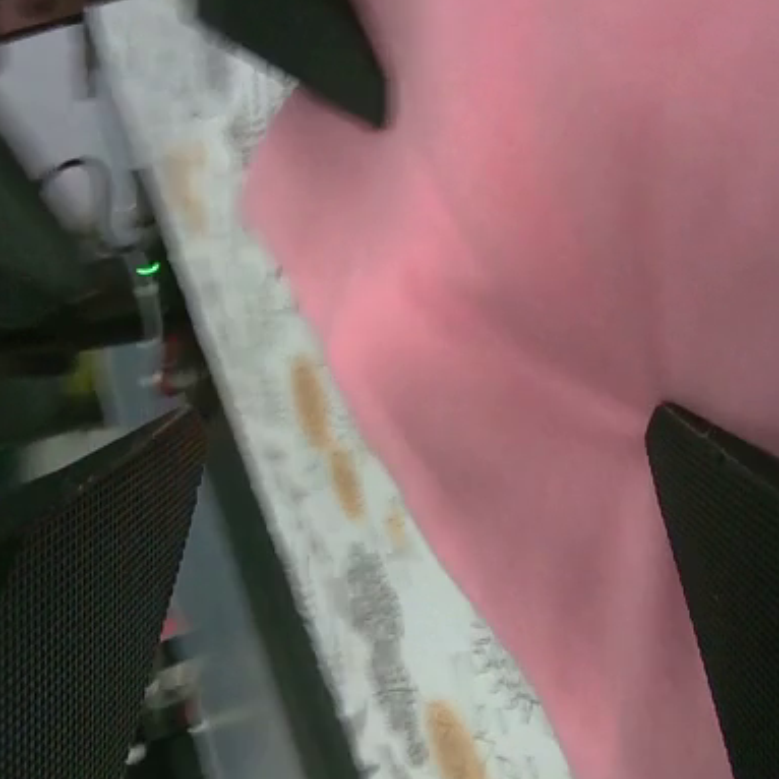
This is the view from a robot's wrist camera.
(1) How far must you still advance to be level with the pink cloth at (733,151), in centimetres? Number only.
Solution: 1.8
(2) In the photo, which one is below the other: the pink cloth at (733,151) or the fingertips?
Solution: The fingertips
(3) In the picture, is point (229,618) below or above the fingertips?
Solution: Below
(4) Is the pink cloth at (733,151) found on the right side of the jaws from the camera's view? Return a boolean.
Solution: True
